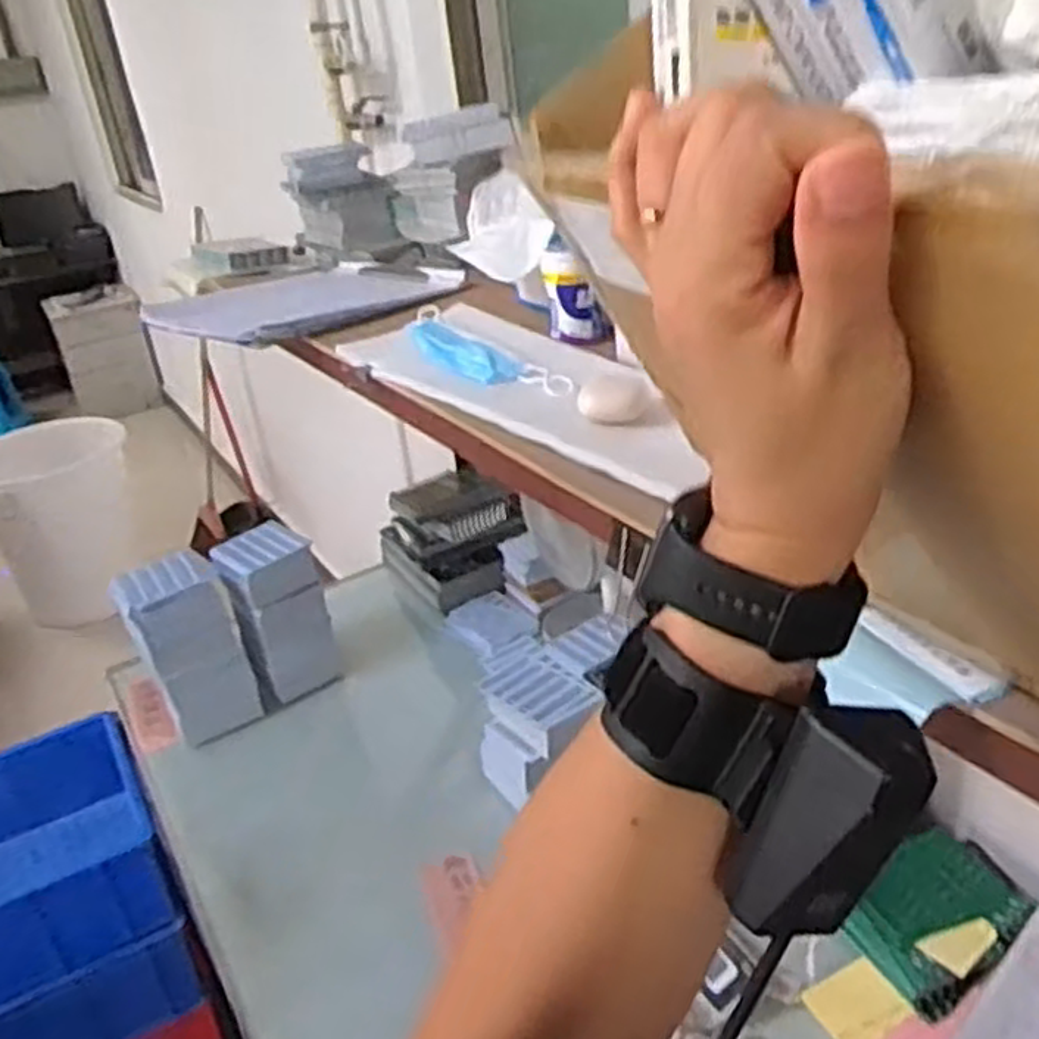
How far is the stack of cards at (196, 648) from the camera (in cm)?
144.1
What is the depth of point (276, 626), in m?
1.452
